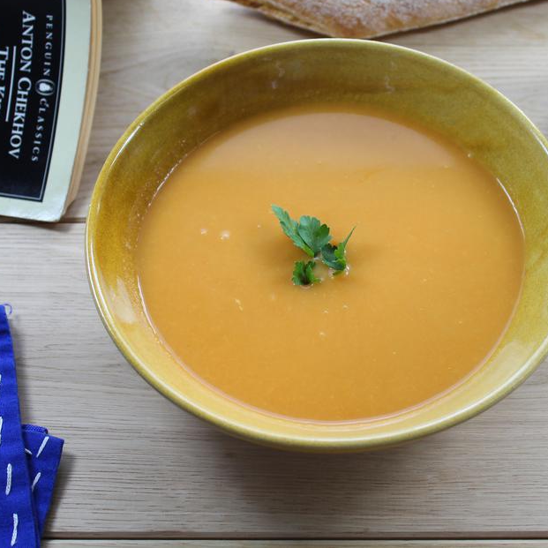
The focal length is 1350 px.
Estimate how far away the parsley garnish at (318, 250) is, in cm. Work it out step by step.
Edge pixels: (280, 228), (355, 229)
Real size ≈ 3.3 cm
Apparent size = √((355 - 280)² + (229 - 228)²) = 75 px
Distance from the camera = focal length · real size / apparent size = 1350 · 3.3 / 75 = 59.4 cm
